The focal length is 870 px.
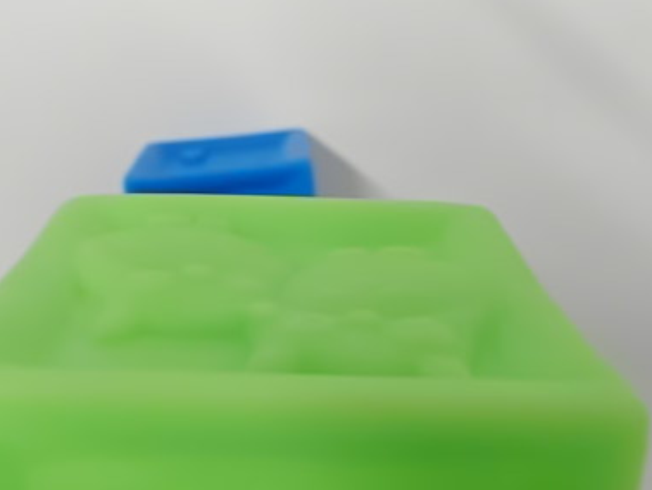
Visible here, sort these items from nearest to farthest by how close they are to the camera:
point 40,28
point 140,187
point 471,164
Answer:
point 140,187, point 40,28, point 471,164

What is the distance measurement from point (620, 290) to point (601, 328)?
0.015m

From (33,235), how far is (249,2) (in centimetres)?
10.7

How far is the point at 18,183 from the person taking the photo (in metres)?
0.289

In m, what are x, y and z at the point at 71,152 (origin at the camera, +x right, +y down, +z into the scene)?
(-0.085, -0.031, 0.287)

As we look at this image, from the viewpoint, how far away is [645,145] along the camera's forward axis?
29.8 cm

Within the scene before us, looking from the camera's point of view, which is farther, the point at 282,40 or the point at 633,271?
the point at 633,271

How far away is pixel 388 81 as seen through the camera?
11.29 inches

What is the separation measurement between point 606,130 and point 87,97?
0.564 ft

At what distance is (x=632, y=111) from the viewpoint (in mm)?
294

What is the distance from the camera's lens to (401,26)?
28.2cm

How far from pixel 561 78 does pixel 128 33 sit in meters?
0.142

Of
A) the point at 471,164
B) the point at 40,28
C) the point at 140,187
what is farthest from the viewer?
the point at 471,164

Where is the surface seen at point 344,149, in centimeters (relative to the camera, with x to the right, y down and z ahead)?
(0.6, -3.2, 29.3)

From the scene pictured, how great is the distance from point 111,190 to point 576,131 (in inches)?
6.19

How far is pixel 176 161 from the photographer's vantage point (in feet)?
0.862

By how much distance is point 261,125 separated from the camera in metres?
0.289

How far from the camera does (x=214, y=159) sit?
26.3cm

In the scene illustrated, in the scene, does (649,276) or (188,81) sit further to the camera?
(649,276)

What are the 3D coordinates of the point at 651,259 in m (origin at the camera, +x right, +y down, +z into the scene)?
(0.112, 0.005, 0.310)

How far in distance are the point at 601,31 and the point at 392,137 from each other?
0.074m

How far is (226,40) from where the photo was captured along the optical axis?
0.280 m
